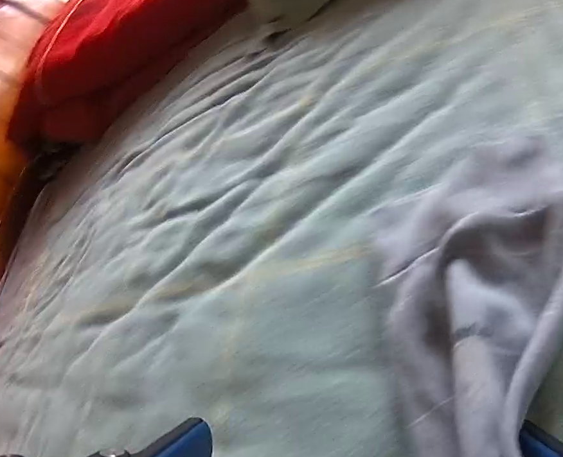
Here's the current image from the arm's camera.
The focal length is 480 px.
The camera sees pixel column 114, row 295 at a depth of 39.0 centimeters.
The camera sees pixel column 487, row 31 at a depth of 25.7 centimeters.
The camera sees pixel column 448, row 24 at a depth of 28.7 centimeters.
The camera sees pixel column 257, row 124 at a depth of 38.1 centimeters.
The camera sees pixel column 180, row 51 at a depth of 67.5 centimeters.
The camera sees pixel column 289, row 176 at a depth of 30.4 centimeters.
